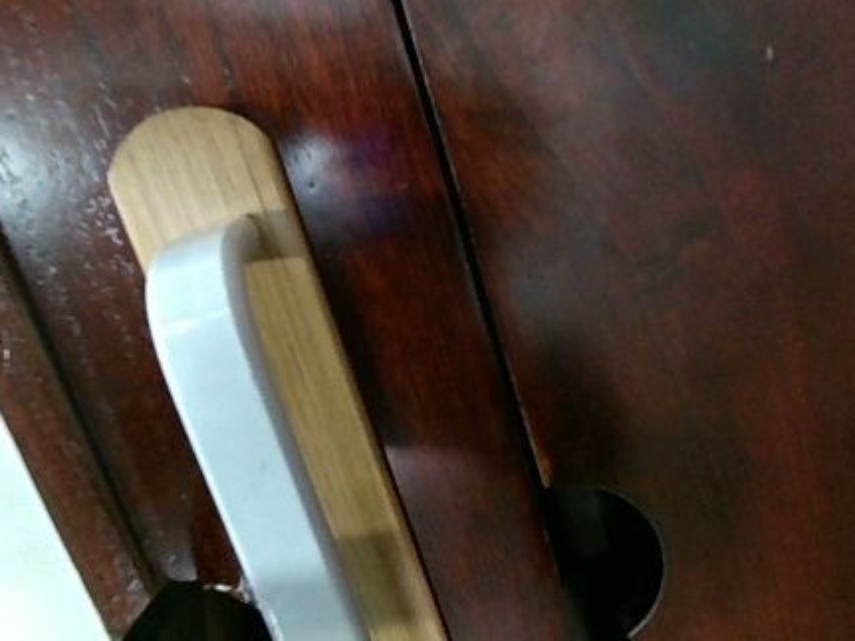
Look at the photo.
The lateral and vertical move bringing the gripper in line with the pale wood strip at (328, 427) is 0.7 centimeters to the left and 3.5 centimeters up.
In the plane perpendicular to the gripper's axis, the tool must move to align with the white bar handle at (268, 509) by 1.3 centimeters to the left and 3.0 centimeters up.
